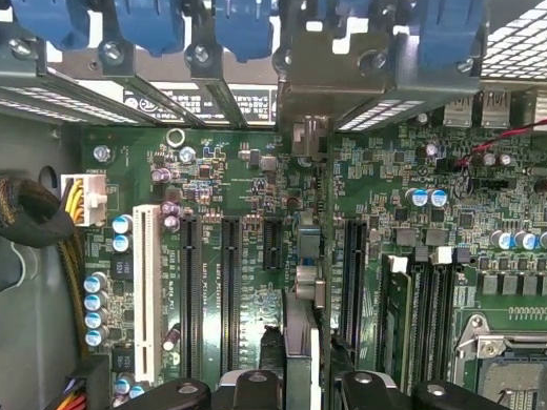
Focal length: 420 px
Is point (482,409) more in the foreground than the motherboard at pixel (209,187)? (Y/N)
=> Y
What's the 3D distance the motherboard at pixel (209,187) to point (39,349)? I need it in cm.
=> Approximately 10.5 centimeters.
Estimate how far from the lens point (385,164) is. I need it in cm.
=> The camera is 20.6 centimeters from point (385,164).
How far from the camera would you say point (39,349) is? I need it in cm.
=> Around 18.2 centimeters.
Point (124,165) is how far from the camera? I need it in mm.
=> I'd say 205 millimeters.
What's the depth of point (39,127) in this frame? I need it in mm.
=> 180 millimeters or so.
